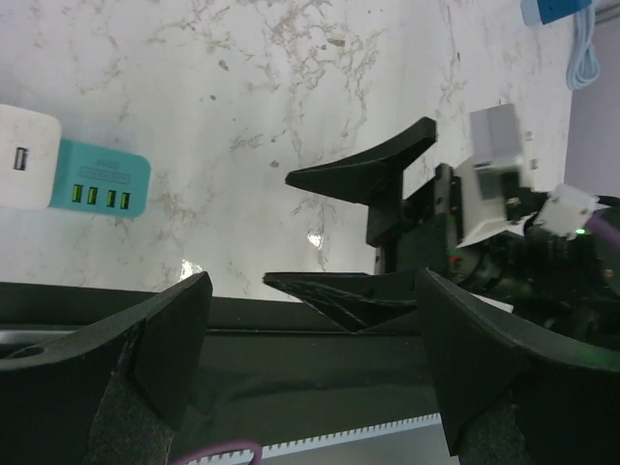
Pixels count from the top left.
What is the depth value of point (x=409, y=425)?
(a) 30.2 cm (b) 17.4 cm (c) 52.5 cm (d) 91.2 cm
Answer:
c
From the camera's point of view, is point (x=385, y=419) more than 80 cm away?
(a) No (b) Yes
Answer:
a
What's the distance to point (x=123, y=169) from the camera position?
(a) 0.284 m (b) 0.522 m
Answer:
a
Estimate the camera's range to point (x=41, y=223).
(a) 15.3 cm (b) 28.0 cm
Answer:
b
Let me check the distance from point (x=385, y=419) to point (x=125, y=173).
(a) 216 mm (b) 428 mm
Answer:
b
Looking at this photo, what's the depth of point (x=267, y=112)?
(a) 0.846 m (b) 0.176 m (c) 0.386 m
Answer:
c
